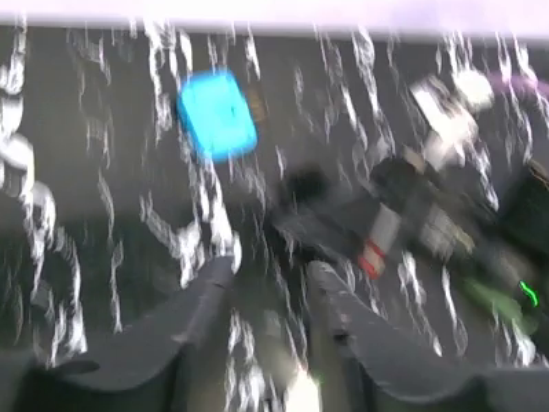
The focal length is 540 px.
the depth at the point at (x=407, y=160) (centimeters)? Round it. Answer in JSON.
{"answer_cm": 40}
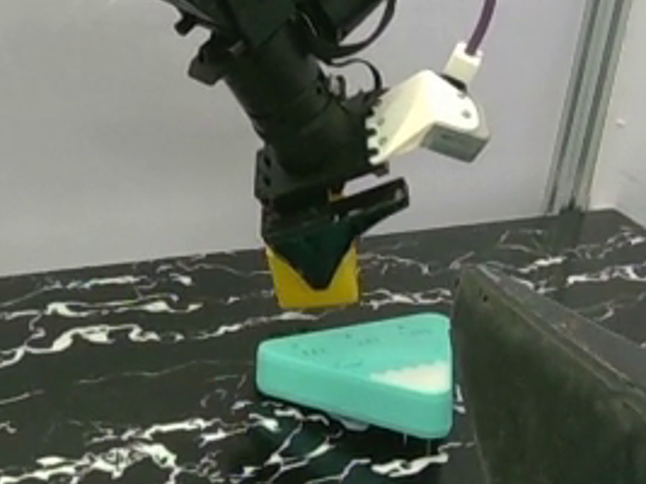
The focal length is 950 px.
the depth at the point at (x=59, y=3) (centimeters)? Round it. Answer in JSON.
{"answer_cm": 74}
